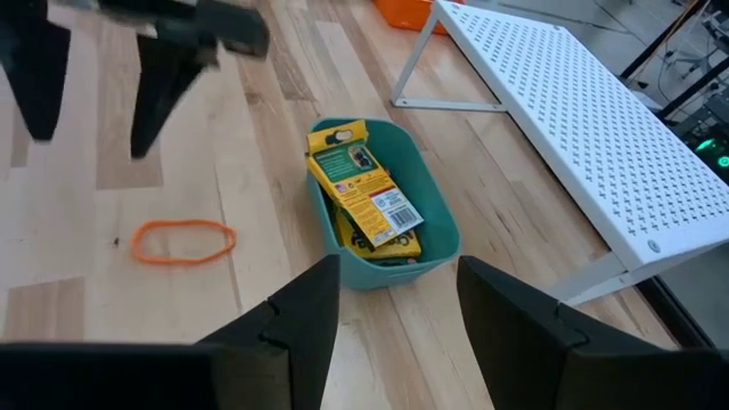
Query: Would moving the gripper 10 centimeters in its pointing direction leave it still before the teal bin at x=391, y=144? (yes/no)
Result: yes
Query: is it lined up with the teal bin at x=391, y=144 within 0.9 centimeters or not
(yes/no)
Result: no
